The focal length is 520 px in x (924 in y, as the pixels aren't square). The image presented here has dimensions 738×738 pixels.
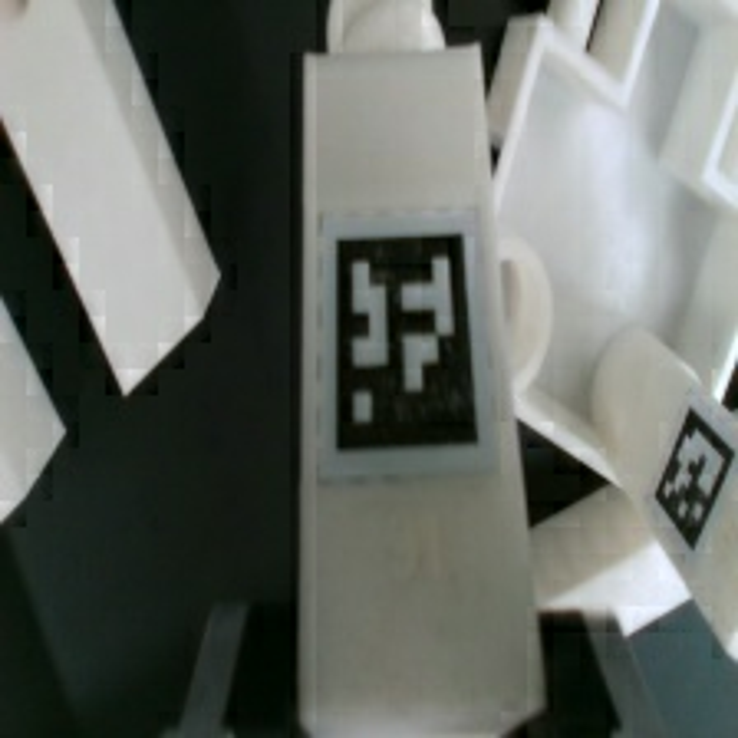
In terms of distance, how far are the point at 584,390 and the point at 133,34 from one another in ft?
0.613

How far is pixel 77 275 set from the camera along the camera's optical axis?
0.161 meters

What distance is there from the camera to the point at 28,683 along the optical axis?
0.220 m

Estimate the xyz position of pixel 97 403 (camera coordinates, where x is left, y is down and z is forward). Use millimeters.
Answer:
(107, 9, 201)

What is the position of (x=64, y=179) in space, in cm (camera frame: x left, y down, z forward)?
(9.3, -3.1, 15.6)

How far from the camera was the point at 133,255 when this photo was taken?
6.36 inches

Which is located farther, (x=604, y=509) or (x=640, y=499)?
(x=604, y=509)

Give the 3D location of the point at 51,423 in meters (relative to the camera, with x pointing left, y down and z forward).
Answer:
(0.122, 0.013, 0.198)

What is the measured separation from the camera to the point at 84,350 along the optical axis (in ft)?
0.646

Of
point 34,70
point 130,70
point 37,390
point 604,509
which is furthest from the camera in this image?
point 604,509

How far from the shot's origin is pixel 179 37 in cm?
18.0

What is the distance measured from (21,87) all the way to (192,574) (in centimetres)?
12.0

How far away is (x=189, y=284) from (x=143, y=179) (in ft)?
0.072

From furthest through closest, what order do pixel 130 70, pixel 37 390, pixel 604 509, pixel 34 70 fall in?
pixel 604 509 → pixel 37 390 → pixel 130 70 → pixel 34 70

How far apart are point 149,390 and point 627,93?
0.599 ft

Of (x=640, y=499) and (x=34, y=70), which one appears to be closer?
(x=34, y=70)

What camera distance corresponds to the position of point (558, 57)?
0.171 m

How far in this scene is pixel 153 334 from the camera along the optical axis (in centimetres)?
16.6

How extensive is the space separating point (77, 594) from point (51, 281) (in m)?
0.075

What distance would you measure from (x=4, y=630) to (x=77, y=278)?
112 mm

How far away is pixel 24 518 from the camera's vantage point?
20.7cm

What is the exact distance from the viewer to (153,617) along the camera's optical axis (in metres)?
0.221

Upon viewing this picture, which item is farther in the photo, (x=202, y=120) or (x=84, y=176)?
(x=202, y=120)
